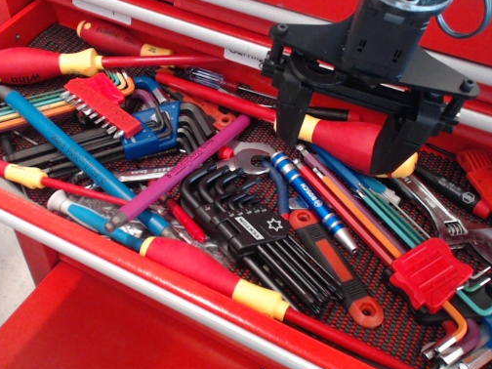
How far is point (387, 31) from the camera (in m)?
0.26
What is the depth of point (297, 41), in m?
0.28
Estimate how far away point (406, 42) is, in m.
0.26
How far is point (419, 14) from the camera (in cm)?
23.6
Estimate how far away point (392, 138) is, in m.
0.31
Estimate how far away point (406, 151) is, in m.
0.30
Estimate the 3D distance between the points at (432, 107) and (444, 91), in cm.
1.3
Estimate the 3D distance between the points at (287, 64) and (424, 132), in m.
0.07
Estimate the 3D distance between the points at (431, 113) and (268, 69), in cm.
8.2
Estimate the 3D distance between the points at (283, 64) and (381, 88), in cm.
5.0
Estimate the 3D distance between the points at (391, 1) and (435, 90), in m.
0.06
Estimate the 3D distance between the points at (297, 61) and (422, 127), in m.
0.07
